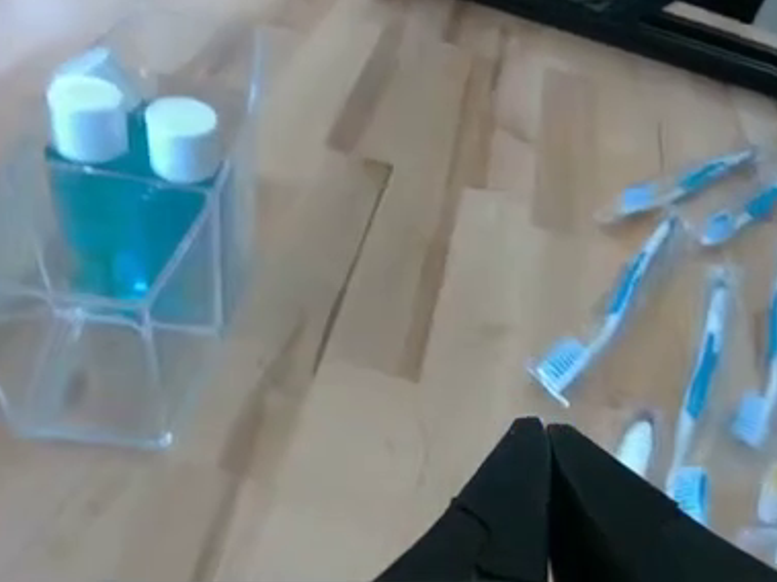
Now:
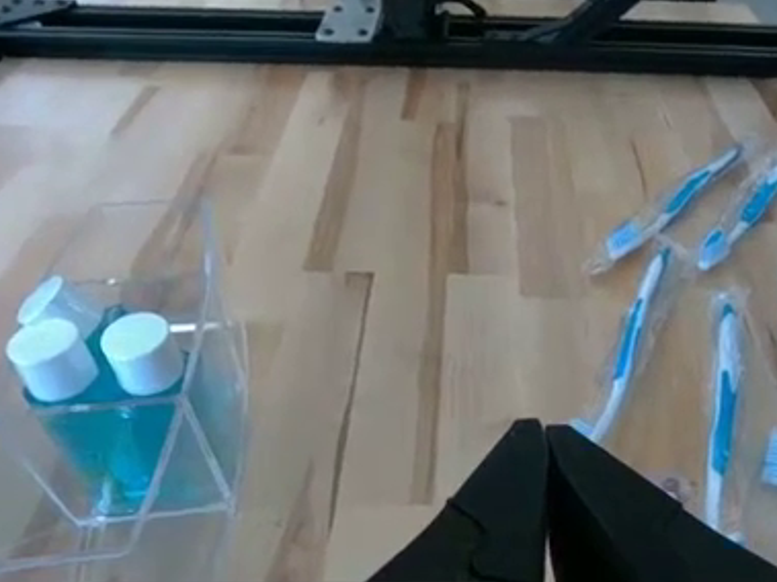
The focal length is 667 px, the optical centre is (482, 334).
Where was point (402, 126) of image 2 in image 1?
[443, 46]
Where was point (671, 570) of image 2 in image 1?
on the gripper
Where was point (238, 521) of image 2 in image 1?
[223, 349]
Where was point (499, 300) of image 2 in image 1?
[510, 221]
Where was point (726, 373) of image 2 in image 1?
[712, 336]
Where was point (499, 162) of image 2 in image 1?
[529, 104]
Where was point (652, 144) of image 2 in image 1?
[675, 128]
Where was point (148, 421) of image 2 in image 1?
[171, 208]
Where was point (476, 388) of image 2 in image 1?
[476, 290]
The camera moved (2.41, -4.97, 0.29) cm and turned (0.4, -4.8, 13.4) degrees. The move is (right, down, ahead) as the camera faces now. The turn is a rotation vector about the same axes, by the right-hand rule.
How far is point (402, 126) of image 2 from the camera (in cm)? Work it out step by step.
In image 1: (443, 46)
Lens distortion: small
Without the rotation = (443, 46) rotated by (-0.4, 4.8, -13.4) degrees = (434, 63)
Disparity in y = 63 - 126 = -63 px
Pixels from centre = 63 - 334 = -271 px
Depth = (focal length · move down - pixels from centre · move ahead) / disparity = (667 · (-4.97) - (-271) · 0.29) / (-63) = (-3314.99 - (-78.59)) / (-63) = -3236.4 / (-63) = 51.4 cm
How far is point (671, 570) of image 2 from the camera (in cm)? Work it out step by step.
In image 1: it moves with the camera, so can't triangulate
Depth ≈ 6.1 cm
